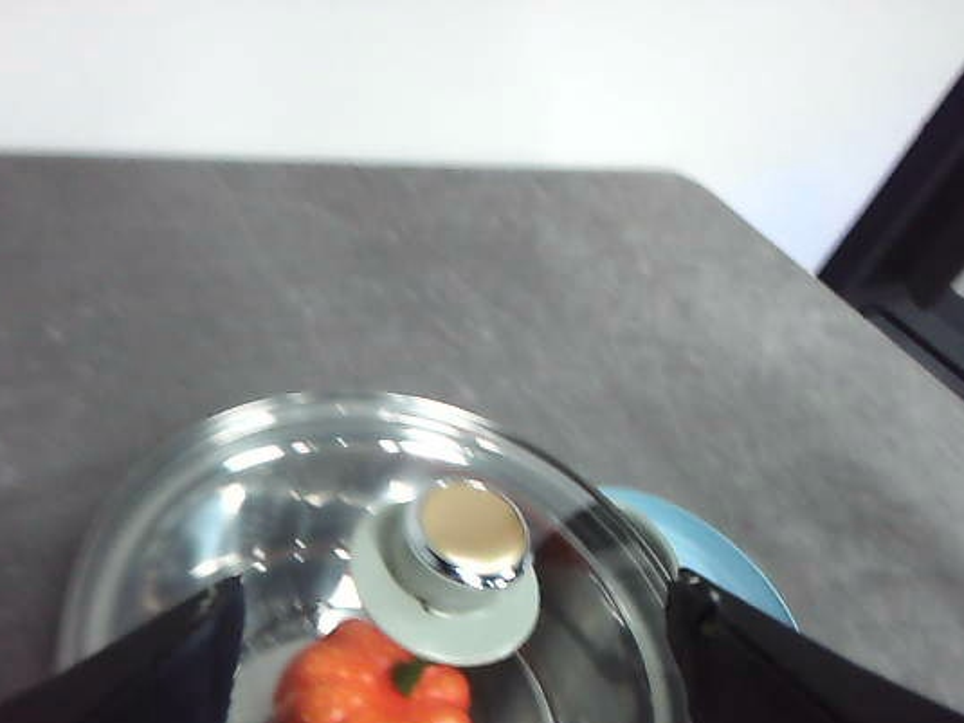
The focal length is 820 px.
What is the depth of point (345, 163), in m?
0.849
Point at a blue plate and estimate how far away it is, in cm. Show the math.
Location: (703, 550)
Endpoints: (608, 487), (786, 606)
Size in pixels = √((786 - 608)² + (606 - 487)²) = 214 px
True size ≈ 14.5 cm
Distance from the camera = focal length × true size / size in pixels = 820 × 14.5 / 214 = 55.6 cm
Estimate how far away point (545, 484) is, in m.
0.393
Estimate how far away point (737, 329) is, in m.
0.872
